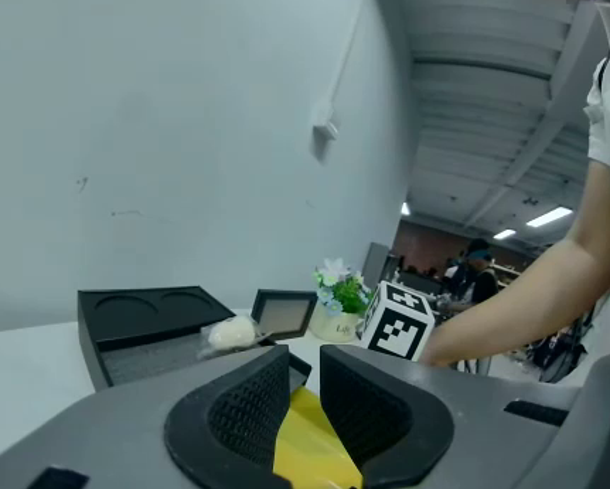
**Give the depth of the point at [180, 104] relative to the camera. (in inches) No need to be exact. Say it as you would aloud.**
eleven inches

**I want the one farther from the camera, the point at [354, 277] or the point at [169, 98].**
the point at [354, 277]

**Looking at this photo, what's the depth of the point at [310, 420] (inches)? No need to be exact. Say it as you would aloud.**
nine inches

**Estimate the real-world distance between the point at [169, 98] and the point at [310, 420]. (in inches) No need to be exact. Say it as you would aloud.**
twenty-one inches

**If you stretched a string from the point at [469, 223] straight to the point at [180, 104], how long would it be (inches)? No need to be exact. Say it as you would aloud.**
two hundred eight inches

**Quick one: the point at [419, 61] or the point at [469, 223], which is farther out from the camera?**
the point at [469, 223]

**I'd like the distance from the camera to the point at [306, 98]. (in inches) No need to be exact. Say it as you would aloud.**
twenty-one inches

